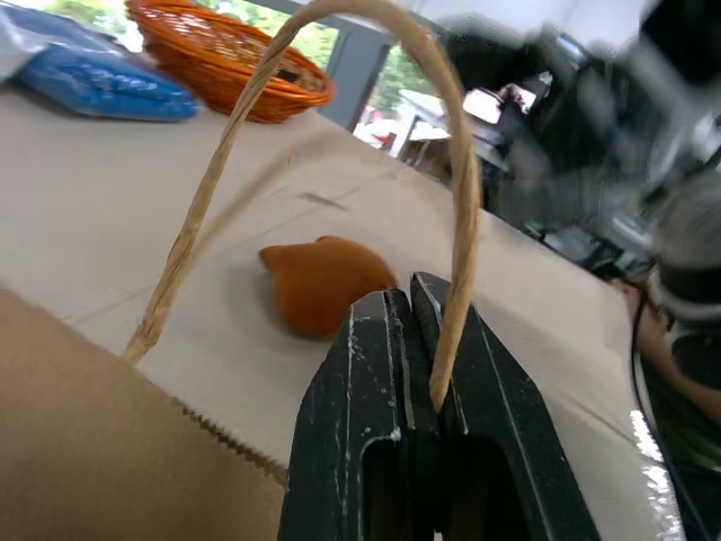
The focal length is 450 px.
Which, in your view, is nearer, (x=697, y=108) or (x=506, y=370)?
(x=506, y=370)

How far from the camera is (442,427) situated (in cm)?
6.0

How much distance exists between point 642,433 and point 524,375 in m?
0.41

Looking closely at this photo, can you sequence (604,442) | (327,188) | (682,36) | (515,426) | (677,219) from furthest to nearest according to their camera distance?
(327,188) > (604,442) > (677,219) > (682,36) > (515,426)

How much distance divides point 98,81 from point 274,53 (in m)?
0.40

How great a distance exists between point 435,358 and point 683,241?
266 millimetres

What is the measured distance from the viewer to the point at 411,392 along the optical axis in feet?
0.20

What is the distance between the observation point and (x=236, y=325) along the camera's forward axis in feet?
0.94

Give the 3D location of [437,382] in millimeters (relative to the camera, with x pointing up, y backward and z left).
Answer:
(-16, -62, -11)

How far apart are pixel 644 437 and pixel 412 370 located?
41.2cm

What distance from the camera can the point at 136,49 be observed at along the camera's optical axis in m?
0.55

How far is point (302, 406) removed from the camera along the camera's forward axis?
0.205 ft

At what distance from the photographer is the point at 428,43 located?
6.1 centimetres

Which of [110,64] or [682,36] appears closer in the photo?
[682,36]

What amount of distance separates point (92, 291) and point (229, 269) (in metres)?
0.09

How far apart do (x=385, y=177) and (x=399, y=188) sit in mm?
31

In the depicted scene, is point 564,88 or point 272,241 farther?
point 272,241

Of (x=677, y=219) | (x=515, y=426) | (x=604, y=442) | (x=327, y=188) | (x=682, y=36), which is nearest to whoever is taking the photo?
(x=515, y=426)

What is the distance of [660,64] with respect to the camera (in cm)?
16.8

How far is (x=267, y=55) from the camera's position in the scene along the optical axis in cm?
9.6

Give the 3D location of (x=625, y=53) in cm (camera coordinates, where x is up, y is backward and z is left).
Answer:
(8.4, -17.0, -10.2)

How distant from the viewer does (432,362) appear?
0.07 metres

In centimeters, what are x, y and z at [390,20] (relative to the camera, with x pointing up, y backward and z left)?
(3.5, -6.2, -0.4)
